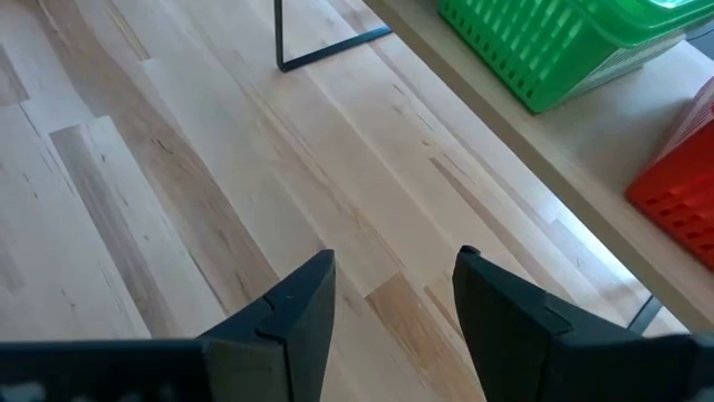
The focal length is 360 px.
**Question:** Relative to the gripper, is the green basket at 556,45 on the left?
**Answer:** no

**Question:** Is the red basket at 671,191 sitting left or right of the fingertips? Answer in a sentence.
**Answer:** With the gripper as reference, the red basket at 671,191 sits to the right.

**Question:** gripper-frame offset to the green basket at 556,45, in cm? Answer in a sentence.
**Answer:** In the gripper frame, the offset from the fingertips to the green basket at 556,45 is 7.7cm right, 6.5cm up and 8.2cm forward.

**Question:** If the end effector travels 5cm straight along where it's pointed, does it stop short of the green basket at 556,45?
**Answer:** yes

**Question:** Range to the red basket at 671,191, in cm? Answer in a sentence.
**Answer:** From the viewpoint of this photo, the red basket at 671,191 is 15.0cm away.

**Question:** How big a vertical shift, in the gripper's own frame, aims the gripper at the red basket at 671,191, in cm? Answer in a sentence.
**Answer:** To line the gripper up with the red basket at 671,191 in its own frame, it must move 0.7cm up.

